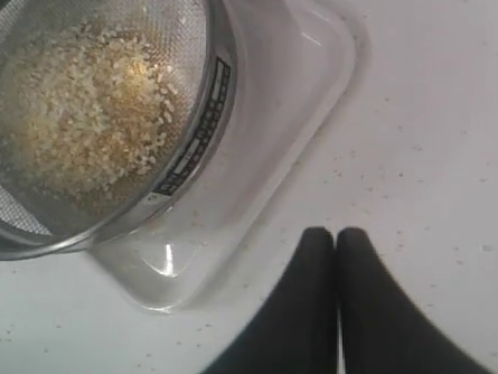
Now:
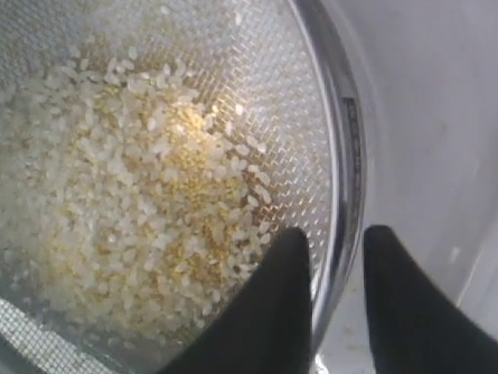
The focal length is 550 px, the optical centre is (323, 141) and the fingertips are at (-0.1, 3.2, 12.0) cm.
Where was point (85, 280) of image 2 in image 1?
[45, 145]
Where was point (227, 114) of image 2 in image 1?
[161, 70]
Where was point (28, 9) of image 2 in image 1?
out of view
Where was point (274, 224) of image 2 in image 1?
[169, 135]
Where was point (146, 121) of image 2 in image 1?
[113, 63]
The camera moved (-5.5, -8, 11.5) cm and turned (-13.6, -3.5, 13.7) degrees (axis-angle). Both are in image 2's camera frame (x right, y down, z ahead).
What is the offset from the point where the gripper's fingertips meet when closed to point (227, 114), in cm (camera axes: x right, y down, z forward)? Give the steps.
Match in image 1: (161, 70)
Lens distortion: small
Without the rotation = (161, 70) rotated by (13.6, 3.5, -13.7) degrees = (161, -27)
Disparity in y = -27 − 114 = -141 px
Pixels from centre = -27 − 141 = -168 px
Depth = (focal length × move down − pixels from centre × move ahead) / disparity = (550 × (-8) − (-168) × 11.5) / (-141) = (-4400 − (-1932)) / (-141) = -2468 / (-141) = 17.5 cm
Right of the camera = (x − centre x) × depth / focal length = (227 − 323) × 17.5 / 550 = -3.1 cm
Down from the camera = (y − centre y) × depth / focal length = (114 − 141) × 17.5 / 550 = -0.9 cm
From the fingertips = (right, down, depth) − fingertips = (-3.1, -0.9, 17.5) − (-0.1, 3.2, 12.0) = (-3.0, -4.1, 5.5) cm
Between the fingers? no
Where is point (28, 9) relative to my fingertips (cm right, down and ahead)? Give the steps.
Match in image 1: out of view, so can't triangulate
Estimated depth ≈ 19.9 cm
Right of the camera ≈ -10.5 cm
Down from the camera ≈ -4.7 cm
From the fingertips = (right, down, depth) − fingertips = (-10.5, -4.7, 19.9) − (-0.1, 3.2, 12.0) = (-10.4, -7.9, 7.9) cm
Between the fingers? no
